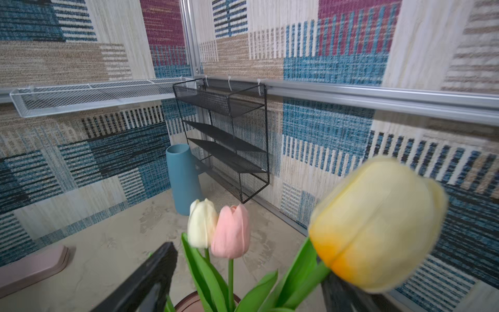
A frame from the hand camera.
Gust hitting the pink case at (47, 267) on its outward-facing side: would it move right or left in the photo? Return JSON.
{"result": "right"}

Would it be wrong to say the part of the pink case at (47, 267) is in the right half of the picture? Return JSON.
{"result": "yes"}

